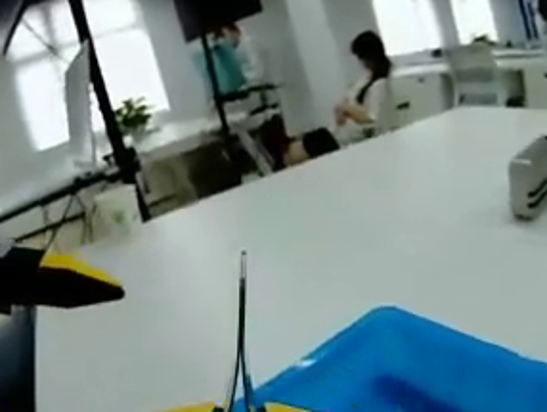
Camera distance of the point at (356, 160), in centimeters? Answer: 78.2 centimeters
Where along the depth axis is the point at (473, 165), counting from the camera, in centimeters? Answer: 58.8 centimeters
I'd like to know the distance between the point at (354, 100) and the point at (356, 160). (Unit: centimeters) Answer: 164.1 centimeters
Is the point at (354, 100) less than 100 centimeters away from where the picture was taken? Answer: no
